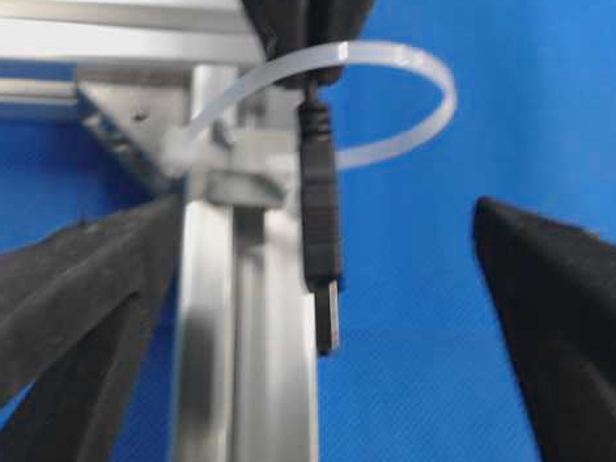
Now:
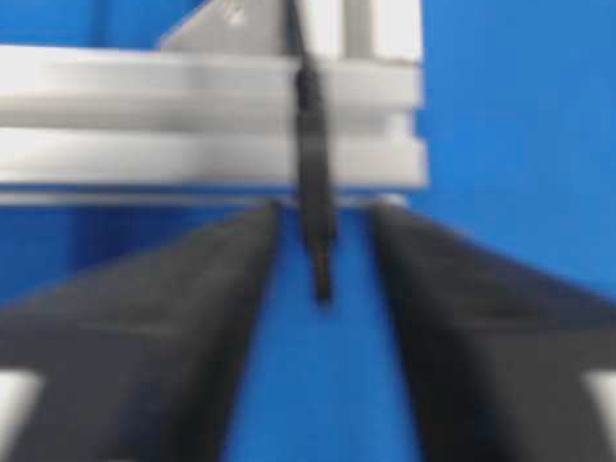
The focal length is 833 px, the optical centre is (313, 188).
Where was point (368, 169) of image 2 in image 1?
out of view
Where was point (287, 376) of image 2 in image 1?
out of view
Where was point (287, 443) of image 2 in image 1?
out of view
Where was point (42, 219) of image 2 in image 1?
out of view
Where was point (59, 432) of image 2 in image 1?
on the gripper
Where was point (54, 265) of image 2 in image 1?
out of view
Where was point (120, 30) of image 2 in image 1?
out of view
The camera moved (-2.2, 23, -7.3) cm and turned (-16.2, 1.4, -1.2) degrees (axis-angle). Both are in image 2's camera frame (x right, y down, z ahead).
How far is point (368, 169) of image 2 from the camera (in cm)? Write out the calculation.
Same point in image 1: out of view, so can't triangulate
Depth ≈ 19.1 cm
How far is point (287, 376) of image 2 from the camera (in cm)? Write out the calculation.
Same point in image 1: out of view, so can't triangulate
Depth ≈ 19.9 cm
